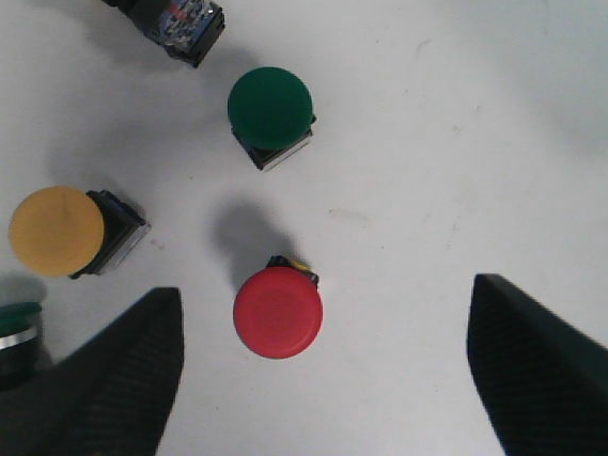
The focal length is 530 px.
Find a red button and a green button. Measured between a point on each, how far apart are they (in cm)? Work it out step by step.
Red button: at (278, 311), depth ≈ 23.1 cm
Green button: at (270, 103), depth ≈ 24.2 cm
Difference across the image ≈ 9.3 cm
Depth difference = 24.2 - 23.1 = 1.1 cm
Straight-line distance = √(difference across the image² + depth difference²) = √(9.3² + 1.1²) = 9.4 cm
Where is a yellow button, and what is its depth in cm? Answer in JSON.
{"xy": [56, 231], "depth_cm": 22.6}
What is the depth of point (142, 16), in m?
0.29
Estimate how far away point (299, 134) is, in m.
0.24
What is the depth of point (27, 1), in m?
0.31
